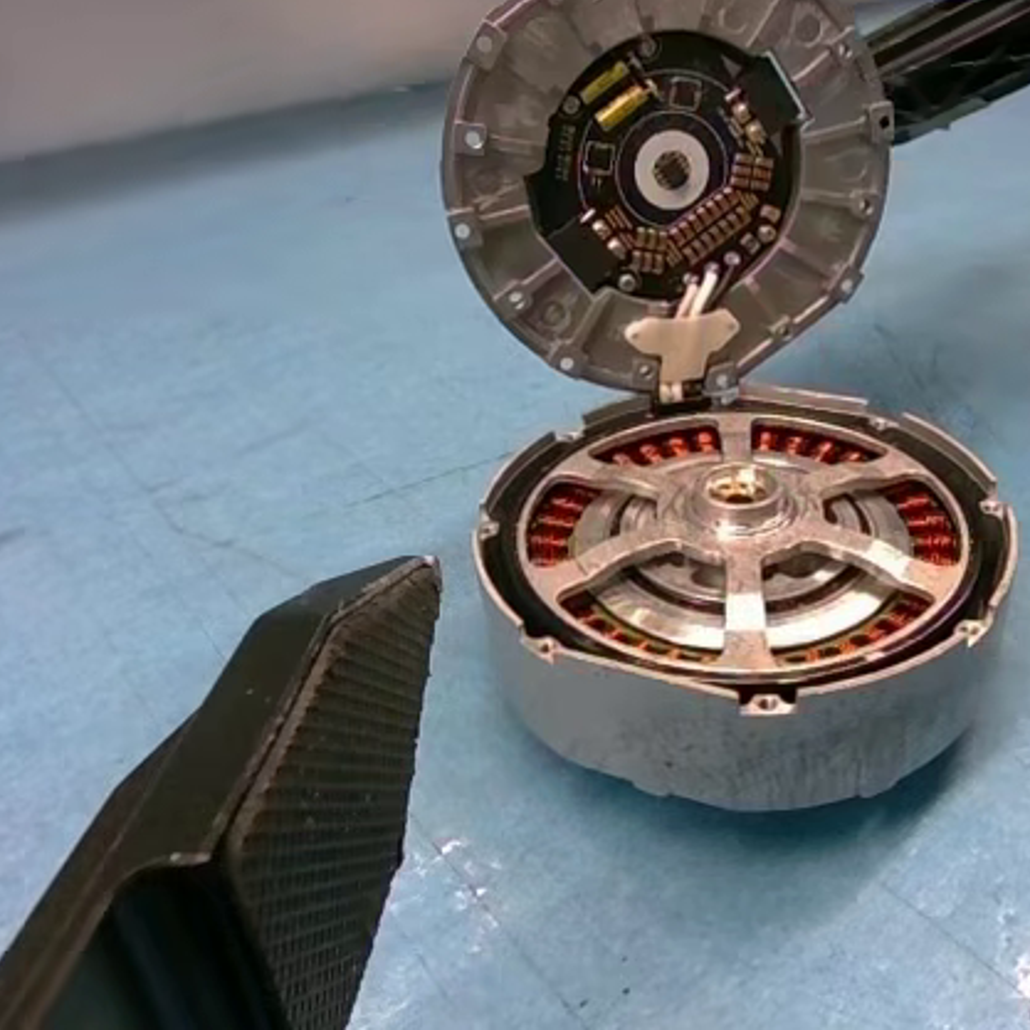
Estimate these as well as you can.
Can you tell whether the round silver-grey motor housing near column 747, row 596 is broader than 6.9 inches?
No.
Report the depth value at the round silver-grey motor housing near column 747, row 596. Report lengths in inches.
6.2 inches.
How far does the camera sit from the lid? Report lengths in inches.
7.6 inches.
